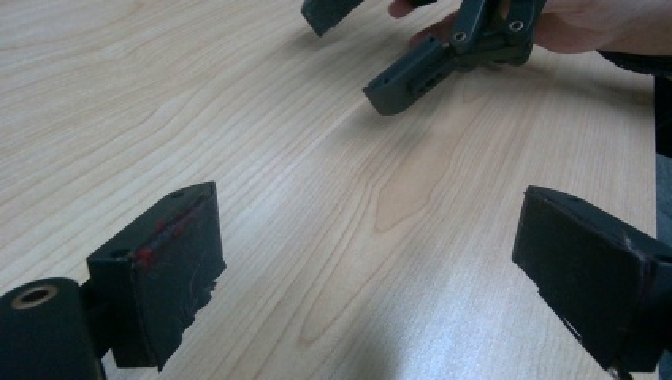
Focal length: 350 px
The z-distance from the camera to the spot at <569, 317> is 7.7 centimeters.
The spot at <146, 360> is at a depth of 6.6 centimeters.
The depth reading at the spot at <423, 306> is 14.0 centimeters.
